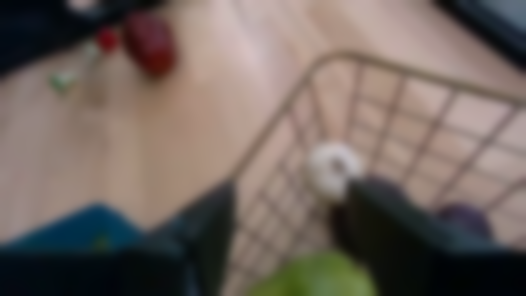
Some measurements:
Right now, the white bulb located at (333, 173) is 57 mm from the gripper tips.
